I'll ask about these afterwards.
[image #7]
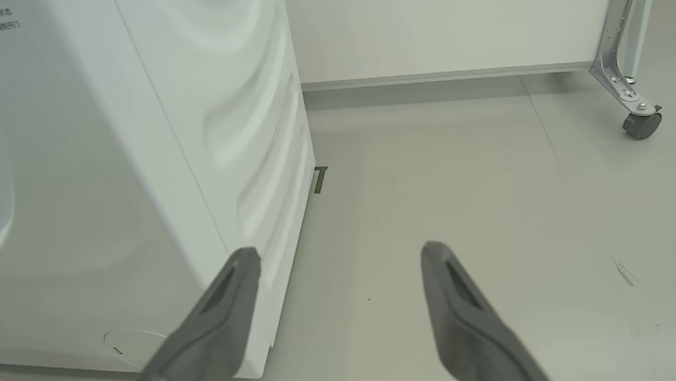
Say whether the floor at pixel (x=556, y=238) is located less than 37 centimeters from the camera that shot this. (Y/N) N
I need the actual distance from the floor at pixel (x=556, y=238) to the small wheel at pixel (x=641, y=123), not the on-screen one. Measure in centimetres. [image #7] Approx. 30.0 centimeters
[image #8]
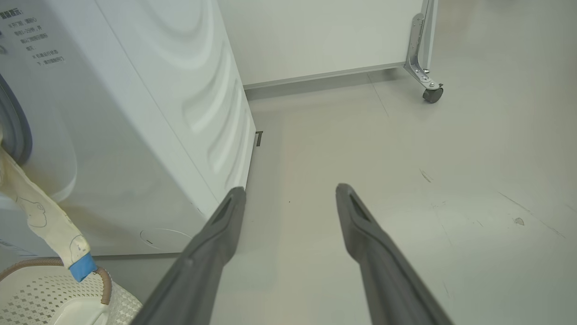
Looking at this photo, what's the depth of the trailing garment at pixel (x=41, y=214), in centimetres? Approx. 34.1 centimeters
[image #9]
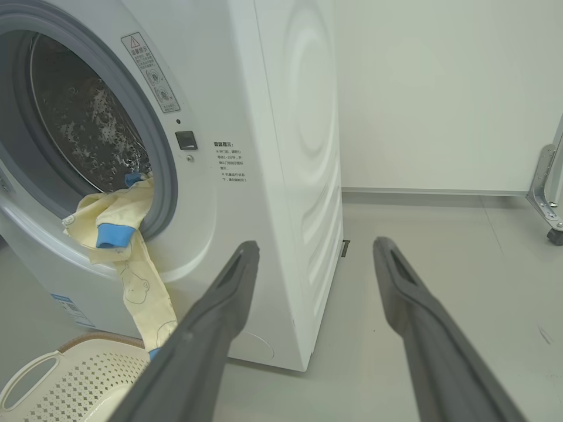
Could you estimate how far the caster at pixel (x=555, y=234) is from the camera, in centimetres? Approx. 66.4 centimeters
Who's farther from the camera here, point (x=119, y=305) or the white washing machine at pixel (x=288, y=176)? Point (x=119, y=305)
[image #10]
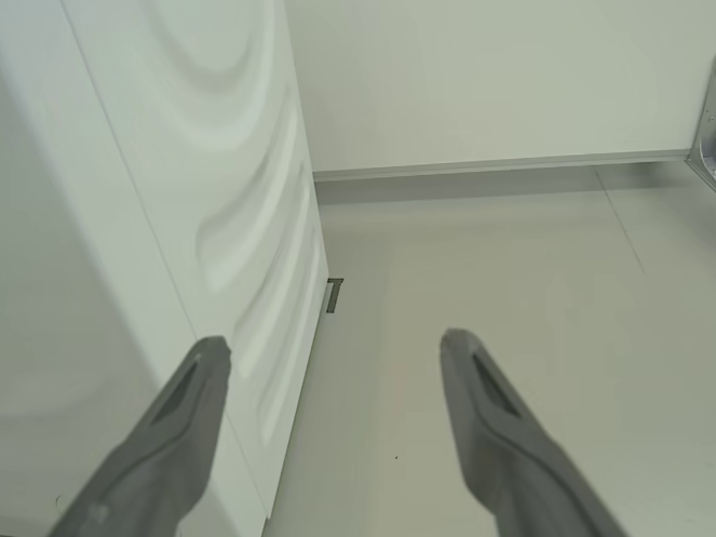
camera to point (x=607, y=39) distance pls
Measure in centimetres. Approx. 73.4 centimeters
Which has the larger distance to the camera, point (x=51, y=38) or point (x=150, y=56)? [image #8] Point (x=150, y=56)
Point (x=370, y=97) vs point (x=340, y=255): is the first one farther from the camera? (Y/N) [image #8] Y
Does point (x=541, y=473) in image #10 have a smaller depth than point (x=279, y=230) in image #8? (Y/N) Y
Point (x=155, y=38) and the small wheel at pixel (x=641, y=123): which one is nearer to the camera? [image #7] Point (x=155, y=38)
